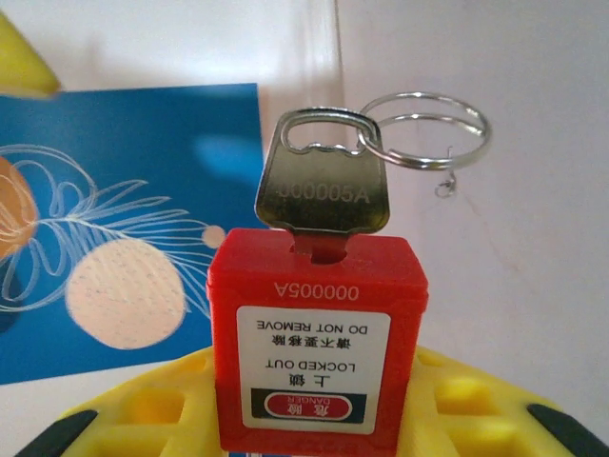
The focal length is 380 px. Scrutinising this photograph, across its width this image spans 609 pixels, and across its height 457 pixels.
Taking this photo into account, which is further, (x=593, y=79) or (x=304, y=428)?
(x=593, y=79)

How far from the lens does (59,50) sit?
52.2 cm

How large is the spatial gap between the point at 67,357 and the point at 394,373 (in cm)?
64.5

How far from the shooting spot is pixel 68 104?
0.530m

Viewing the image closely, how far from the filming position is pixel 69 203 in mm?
544

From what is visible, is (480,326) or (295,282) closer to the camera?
(295,282)

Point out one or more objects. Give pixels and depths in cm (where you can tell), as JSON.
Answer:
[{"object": "red padlock", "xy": [319, 343], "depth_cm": 6.6}, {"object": "key", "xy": [324, 186], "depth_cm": 6.6}, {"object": "loose ring", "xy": [428, 129]}]

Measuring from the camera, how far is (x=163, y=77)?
1.790 feet

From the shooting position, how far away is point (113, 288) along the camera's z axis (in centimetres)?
56.5

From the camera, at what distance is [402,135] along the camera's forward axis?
378 millimetres

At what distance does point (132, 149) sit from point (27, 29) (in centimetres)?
20.8

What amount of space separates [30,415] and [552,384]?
2.263 ft

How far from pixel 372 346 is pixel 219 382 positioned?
0.102 feet

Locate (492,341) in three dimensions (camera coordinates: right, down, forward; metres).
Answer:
(0.134, 0.081, 0.266)

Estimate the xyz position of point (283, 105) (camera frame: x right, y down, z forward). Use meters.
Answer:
(-0.034, -0.188, 0.574)

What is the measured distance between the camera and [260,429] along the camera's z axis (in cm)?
7.3

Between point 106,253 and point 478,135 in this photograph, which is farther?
point 106,253

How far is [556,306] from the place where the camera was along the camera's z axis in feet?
0.677
